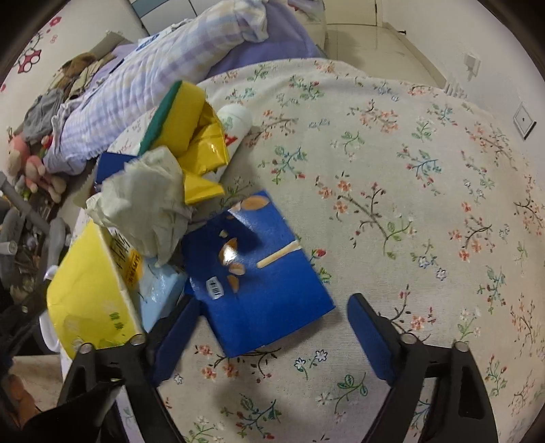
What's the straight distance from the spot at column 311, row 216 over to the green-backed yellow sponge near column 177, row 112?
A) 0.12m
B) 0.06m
A
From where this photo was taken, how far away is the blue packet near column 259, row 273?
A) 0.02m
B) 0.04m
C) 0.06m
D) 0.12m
D
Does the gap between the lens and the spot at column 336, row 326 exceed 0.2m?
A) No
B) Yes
A
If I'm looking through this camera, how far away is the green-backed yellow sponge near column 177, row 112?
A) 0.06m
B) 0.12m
B
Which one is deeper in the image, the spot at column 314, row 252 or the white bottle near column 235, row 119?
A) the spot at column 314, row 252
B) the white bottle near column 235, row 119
B
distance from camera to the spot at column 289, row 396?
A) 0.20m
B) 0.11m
B
